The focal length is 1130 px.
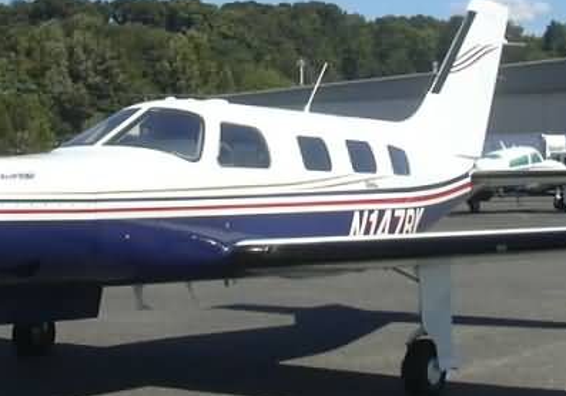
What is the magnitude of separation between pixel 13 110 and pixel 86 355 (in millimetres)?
52625

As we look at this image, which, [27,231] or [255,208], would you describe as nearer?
[27,231]

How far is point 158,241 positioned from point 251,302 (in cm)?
652

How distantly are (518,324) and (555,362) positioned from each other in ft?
8.05

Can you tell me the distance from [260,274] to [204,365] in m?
1.86

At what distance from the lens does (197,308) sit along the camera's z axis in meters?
14.3

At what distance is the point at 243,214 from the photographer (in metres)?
9.27

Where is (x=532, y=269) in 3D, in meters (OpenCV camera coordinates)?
(4.11, 1.18, 18.96)

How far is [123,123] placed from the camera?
9.05 m

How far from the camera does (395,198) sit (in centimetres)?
1137

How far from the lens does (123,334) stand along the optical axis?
484 inches

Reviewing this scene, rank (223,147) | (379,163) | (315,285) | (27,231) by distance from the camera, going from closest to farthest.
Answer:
(27,231)
(223,147)
(379,163)
(315,285)

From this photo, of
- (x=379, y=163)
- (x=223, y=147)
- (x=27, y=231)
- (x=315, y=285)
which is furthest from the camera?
(x=315, y=285)

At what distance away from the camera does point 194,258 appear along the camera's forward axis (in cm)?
871

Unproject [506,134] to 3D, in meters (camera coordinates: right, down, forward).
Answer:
(12.89, -3.67, 65.85)

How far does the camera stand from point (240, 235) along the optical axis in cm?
916

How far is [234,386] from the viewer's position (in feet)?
30.6

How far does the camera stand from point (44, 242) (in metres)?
7.90

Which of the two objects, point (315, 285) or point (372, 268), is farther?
point (315, 285)

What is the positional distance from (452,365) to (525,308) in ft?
17.2

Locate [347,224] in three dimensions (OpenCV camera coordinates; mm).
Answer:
(589, 241, 10494)

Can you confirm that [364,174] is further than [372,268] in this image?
Yes

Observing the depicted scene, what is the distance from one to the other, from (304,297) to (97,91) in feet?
211
